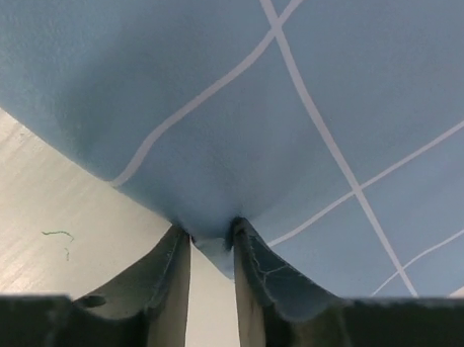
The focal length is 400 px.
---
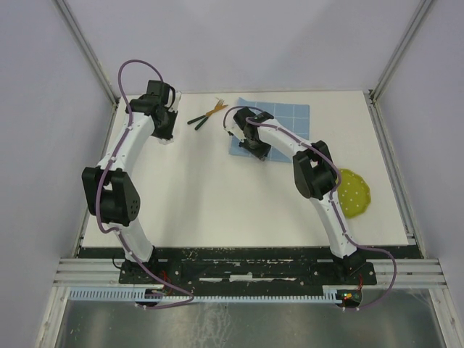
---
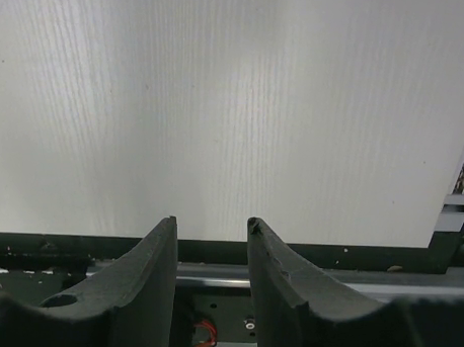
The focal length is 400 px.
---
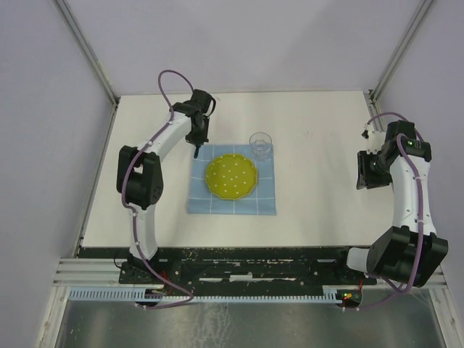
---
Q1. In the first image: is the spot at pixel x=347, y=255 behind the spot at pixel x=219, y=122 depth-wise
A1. yes

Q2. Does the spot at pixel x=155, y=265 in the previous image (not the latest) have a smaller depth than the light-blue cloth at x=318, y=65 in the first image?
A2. yes

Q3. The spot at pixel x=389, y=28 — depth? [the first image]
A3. 12.0 centimeters

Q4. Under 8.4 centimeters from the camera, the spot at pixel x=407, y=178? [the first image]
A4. no

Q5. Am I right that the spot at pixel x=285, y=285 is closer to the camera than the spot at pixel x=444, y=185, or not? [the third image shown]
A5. yes

